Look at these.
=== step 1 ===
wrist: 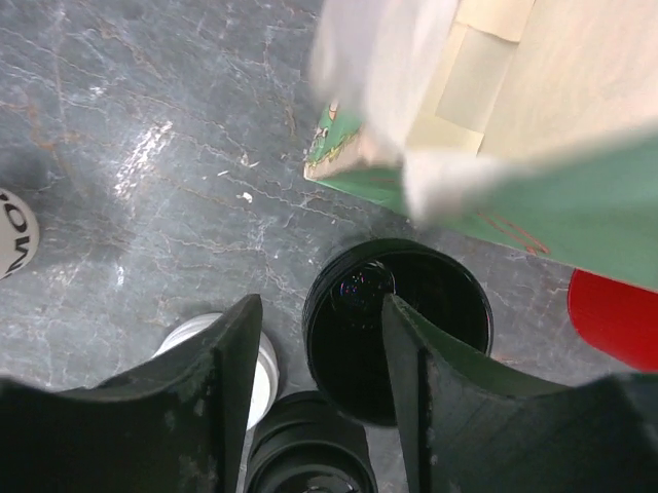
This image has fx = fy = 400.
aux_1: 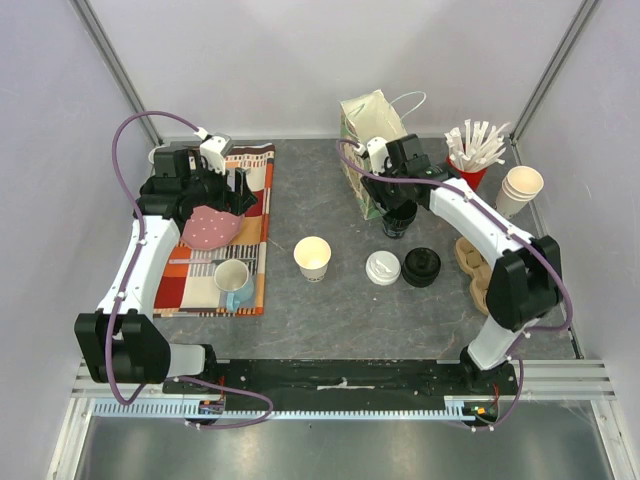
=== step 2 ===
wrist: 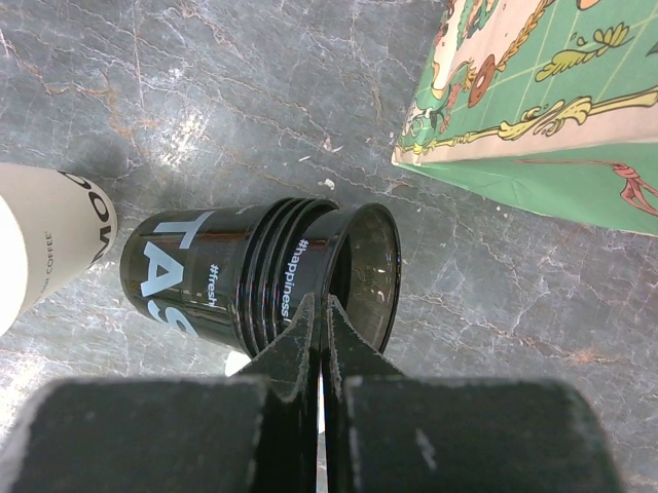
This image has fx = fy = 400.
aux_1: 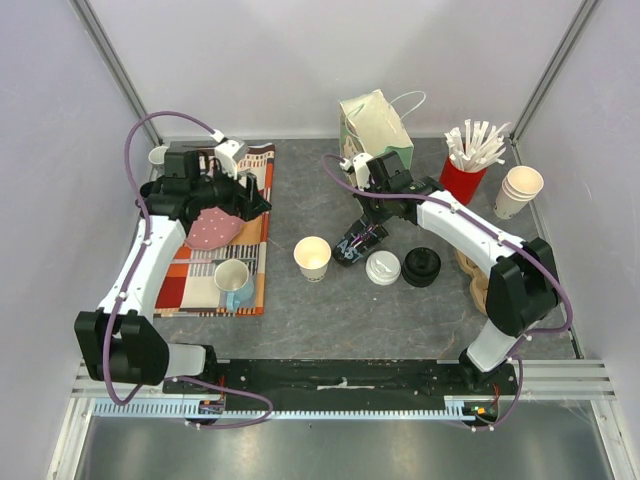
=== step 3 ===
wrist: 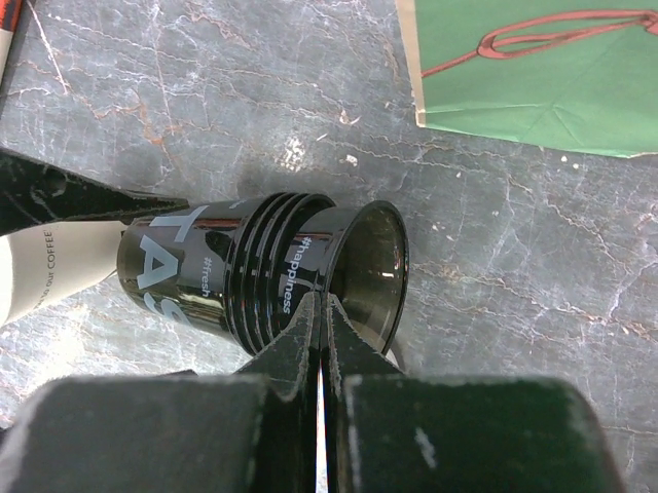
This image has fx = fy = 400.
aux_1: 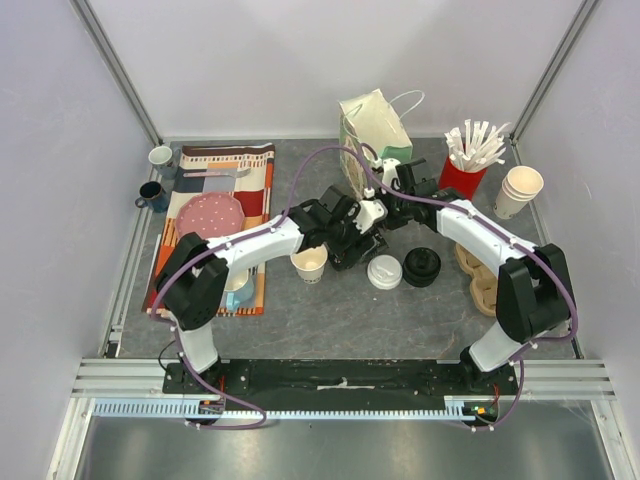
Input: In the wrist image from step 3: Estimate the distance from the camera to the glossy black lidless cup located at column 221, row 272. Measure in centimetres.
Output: It's 17.9 centimetres away.
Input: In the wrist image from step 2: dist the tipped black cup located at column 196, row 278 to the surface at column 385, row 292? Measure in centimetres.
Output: About 9.6 centimetres.
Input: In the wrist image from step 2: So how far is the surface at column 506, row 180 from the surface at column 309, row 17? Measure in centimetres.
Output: The distance is about 15.4 centimetres.
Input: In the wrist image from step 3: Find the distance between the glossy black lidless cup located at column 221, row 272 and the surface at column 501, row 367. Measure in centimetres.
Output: Approximately 17.6 centimetres.
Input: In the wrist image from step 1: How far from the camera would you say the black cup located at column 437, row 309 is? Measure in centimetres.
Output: Estimated at 21.5 centimetres.
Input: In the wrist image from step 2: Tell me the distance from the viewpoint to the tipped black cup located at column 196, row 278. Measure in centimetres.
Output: Estimated at 18.7 centimetres.
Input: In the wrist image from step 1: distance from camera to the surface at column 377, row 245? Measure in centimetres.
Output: Its depth is about 19.6 centimetres.
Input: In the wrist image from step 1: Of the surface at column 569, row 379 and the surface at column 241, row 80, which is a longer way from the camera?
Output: The surface at column 569, row 379 lies farther out.
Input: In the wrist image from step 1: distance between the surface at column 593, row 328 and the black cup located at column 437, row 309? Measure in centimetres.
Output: I'd say 16.9 centimetres.
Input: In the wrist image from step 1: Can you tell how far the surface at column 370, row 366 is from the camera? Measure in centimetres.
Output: Maybe 22.3 centimetres.
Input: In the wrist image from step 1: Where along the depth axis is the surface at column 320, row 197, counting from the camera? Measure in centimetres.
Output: Roughly 28.7 centimetres.
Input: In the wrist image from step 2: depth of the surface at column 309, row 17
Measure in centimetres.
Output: Looks like 24.7 centimetres.
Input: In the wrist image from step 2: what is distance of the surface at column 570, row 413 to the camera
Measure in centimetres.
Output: 3.3 centimetres from the camera.
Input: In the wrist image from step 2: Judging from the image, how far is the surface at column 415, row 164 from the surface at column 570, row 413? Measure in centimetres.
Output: It's about 19.5 centimetres.
